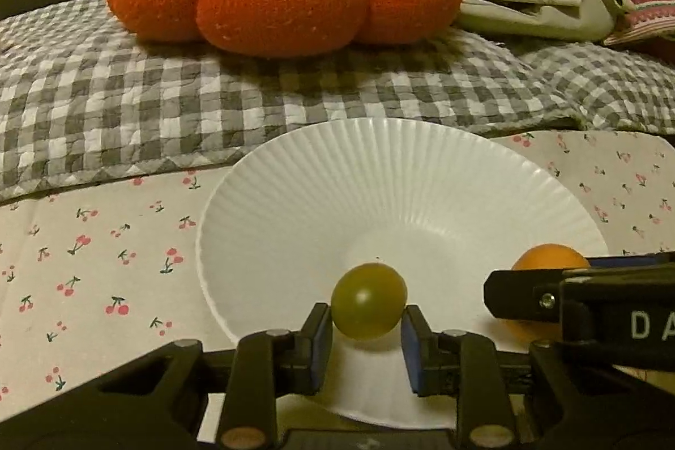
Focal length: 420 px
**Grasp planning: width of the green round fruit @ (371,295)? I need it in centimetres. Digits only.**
2.8

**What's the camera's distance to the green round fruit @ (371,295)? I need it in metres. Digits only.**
0.151

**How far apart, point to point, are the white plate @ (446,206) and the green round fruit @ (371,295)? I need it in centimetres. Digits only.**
12.8

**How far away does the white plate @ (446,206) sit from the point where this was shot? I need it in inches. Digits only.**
10.4

